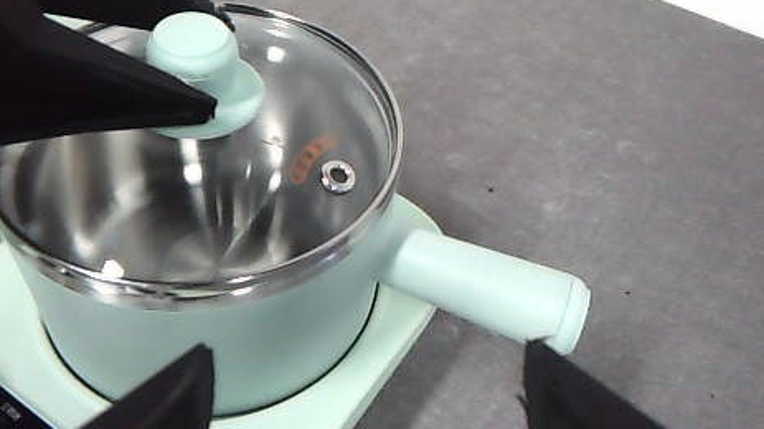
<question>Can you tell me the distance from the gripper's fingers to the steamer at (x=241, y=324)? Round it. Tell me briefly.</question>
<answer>My estimate: 5 inches.</answer>
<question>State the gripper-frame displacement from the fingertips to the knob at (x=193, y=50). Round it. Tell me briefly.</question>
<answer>About 2 inches left, 1 inch up and 6 inches forward.</answer>
